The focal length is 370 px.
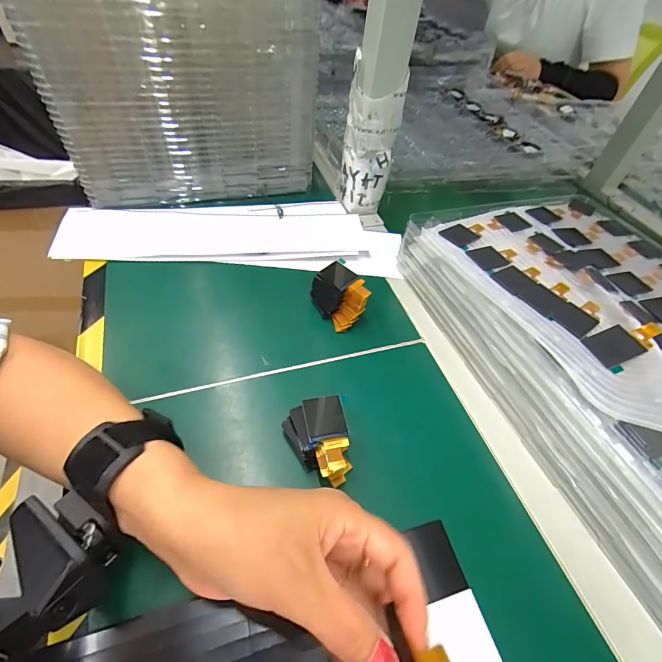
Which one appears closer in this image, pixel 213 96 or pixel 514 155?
pixel 213 96

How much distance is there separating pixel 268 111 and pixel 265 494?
40.0 cm

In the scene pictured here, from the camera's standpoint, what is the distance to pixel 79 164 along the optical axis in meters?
0.40

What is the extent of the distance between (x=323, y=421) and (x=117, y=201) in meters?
0.37

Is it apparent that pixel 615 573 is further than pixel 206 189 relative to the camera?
No

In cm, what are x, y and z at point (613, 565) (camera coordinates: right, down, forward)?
(19.2, 15.9, 25.3)

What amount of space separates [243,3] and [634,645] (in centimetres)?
56.3

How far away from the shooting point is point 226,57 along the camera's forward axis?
0.36 metres

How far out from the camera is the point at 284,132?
1.445 ft

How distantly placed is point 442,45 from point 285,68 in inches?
21.04

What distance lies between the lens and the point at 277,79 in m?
0.40

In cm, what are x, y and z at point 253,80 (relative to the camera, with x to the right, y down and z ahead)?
(-8.0, -26.1, 38.8)

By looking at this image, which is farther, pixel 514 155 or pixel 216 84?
pixel 514 155

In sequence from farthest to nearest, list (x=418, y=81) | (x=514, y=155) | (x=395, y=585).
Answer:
(x=418, y=81)
(x=514, y=155)
(x=395, y=585)

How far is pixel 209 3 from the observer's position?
0.34 m

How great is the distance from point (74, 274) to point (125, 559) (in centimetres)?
75.7

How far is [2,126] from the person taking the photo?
3.590 ft

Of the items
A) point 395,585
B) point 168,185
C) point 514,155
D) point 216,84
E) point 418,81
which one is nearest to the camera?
point 395,585

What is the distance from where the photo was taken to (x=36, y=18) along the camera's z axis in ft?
1.05

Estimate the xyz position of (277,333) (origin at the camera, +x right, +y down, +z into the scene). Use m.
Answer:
(-0.054, 0.003, 0.379)

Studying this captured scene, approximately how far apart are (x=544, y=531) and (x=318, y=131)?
0.59 m

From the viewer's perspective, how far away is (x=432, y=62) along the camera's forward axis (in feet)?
2.51

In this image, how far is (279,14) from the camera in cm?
36.1
